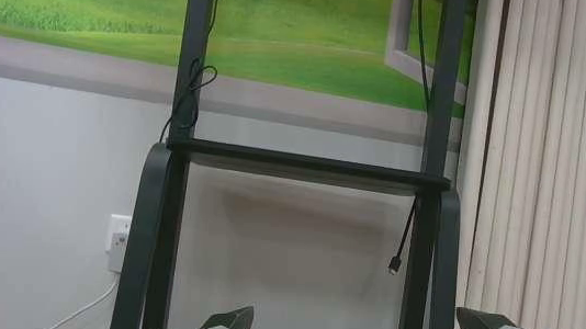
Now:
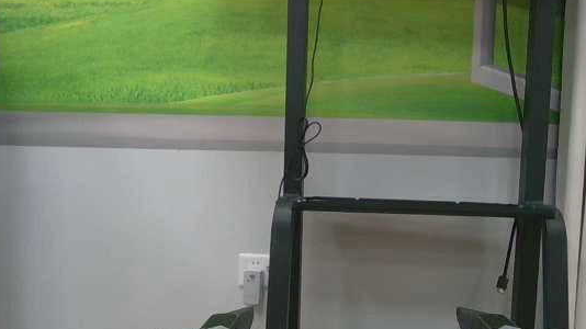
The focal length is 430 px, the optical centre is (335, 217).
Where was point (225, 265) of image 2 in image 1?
[91, 226]
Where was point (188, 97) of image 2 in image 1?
[70, 28]
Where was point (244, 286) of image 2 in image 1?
[111, 251]
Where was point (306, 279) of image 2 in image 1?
[187, 250]
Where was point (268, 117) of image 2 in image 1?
[163, 66]
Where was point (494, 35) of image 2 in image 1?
[409, 22]
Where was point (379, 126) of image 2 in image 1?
[285, 94]
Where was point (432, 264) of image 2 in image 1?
[327, 247]
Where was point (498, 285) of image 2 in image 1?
[391, 266]
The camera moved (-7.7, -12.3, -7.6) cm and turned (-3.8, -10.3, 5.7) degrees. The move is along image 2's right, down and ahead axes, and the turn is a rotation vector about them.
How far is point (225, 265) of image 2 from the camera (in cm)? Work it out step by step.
Same point in image 1: (91, 226)
Lens distortion: small
Corrected for the turn = (91, 226) rotated by (3.8, 10.3, -5.7) degrees = (185, 216)
Shift in y = 216 - 265 = -49 px
Pixels from centre = 216 - 217 = -1 px
Depth = (focal length · move down - pixels from centre · move ahead) / shift = (430 · (-12.3) - (-1) · (-7.6)) / (-49) = (-5289 - 7.6) / (-49) = -5296.6 / (-49) = 108.1 cm
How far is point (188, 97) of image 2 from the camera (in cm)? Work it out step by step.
Same point in image 1: (70, 28)
Lens distortion: small
Corrected for the turn = (70, 28) rotated by (3.8, 10.3, -5.7) degrees = (144, 34)
Shift in y = 34 - 97 = -63 px
Pixels from centre = 34 - 217 = -183 px
Depth = (focal length · move down - pixels from centre · move ahead) / shift = (430 · (-12.3) - (-183) · (-7.6)) / (-63) = (-5289 - 1390.8) / (-63) = -6679.8 / (-63) = 106.0 cm
